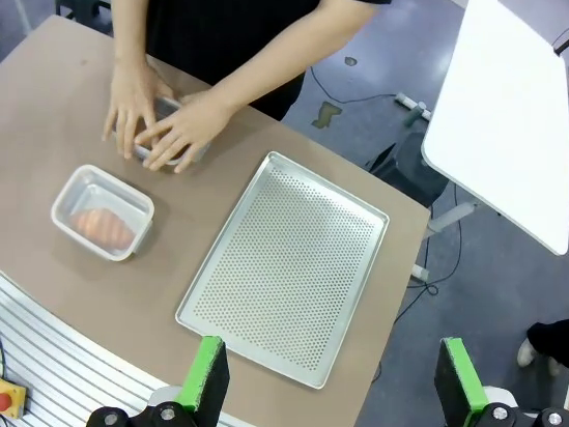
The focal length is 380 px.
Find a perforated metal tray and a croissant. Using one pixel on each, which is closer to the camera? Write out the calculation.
Perforated metal tray: at (277, 286), depth ~ 71.7 cm
Croissant: at (100, 226), depth ~ 59.0 cm
Compare the depths: 59.0 < 71.7
Closer: croissant
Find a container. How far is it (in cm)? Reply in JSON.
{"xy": [90, 190], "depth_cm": 63.7}
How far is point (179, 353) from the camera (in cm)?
62.2
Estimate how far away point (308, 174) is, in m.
0.803
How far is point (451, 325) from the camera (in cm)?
185.6
